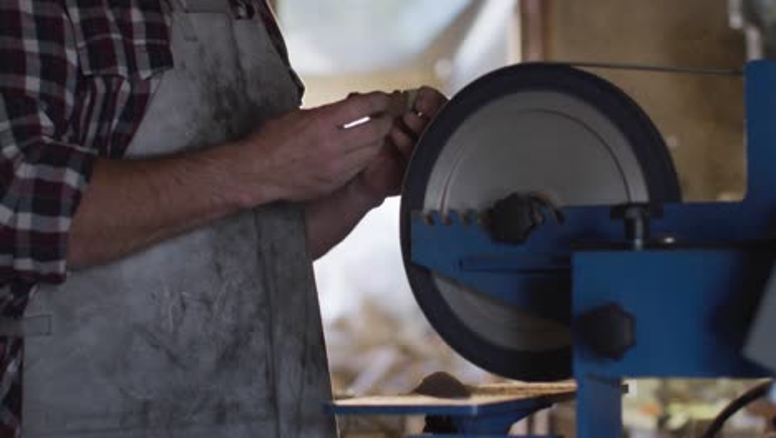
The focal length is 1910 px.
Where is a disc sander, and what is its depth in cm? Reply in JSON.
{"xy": [524, 156], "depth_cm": 181.5}
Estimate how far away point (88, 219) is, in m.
1.82
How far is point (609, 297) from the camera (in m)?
1.61
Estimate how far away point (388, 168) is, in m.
2.13
